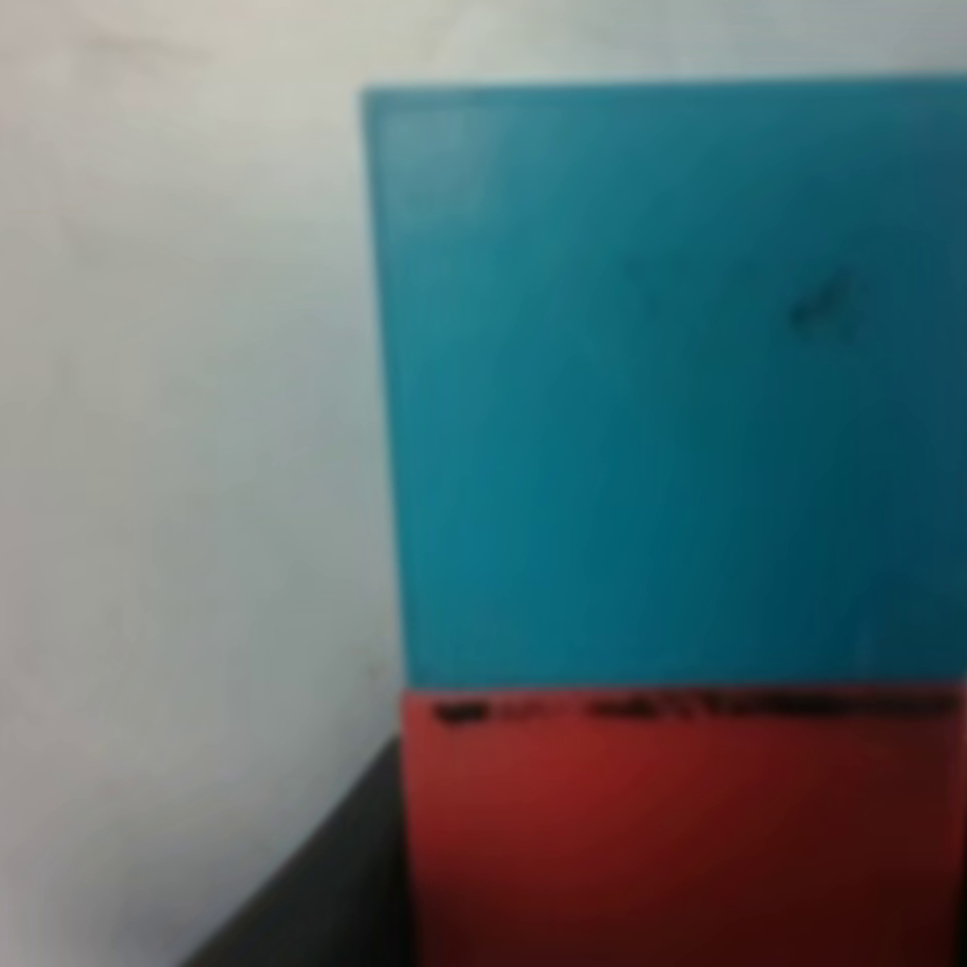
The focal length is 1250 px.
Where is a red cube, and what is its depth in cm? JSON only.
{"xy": [688, 832], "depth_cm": 9.5}
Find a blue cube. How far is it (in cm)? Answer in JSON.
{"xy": [692, 383], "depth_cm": 8.5}
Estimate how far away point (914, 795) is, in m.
0.096
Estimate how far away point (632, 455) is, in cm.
8.7
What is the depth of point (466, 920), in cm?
9.8
